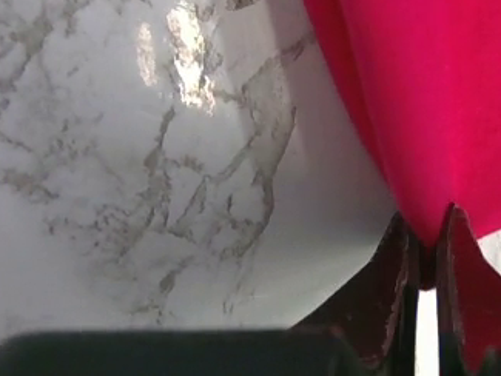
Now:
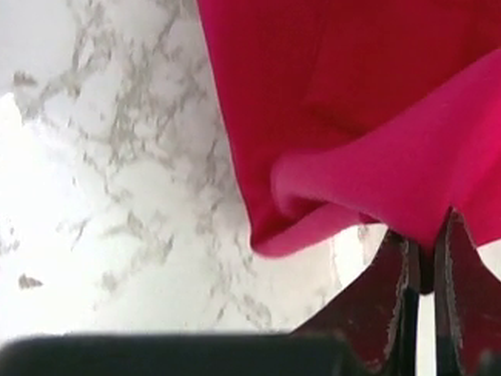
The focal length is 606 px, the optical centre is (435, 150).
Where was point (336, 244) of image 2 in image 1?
hidden
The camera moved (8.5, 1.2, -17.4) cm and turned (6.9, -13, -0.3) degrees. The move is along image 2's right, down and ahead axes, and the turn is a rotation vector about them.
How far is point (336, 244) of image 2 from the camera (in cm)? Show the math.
Same point in image 1: hidden, so can't triangulate
Estimated depth ≈ 32.9 cm
